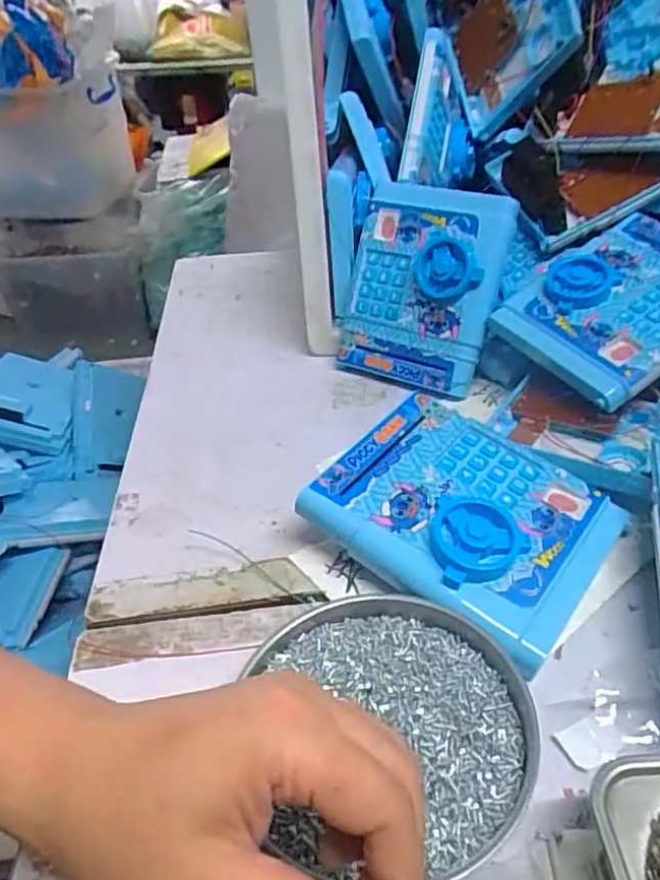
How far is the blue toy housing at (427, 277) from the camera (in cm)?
54.0
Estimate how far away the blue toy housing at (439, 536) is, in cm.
37.8
